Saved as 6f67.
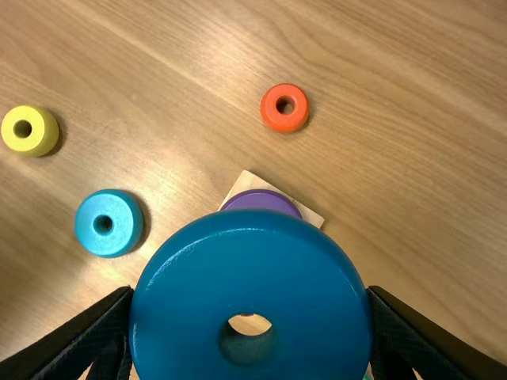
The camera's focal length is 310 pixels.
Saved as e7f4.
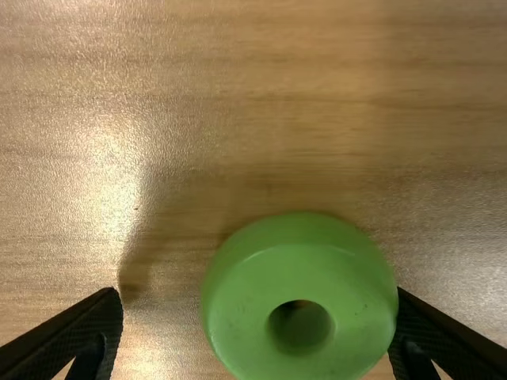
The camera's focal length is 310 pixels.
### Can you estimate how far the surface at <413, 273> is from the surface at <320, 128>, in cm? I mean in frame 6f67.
15.9

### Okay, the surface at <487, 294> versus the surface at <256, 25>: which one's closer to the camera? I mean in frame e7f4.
surface at <256, 25>

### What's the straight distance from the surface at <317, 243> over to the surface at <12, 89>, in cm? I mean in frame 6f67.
35.9

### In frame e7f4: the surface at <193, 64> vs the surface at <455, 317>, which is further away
surface at <455, 317>

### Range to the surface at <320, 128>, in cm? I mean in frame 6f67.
28.7

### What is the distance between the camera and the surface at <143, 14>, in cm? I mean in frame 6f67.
29.7

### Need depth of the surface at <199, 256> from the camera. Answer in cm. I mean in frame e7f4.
9.5

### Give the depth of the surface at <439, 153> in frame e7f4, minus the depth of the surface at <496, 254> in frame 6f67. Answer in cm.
-19.4

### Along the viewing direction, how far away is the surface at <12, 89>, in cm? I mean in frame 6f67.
30.3

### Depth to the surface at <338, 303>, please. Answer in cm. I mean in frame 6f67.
7.4

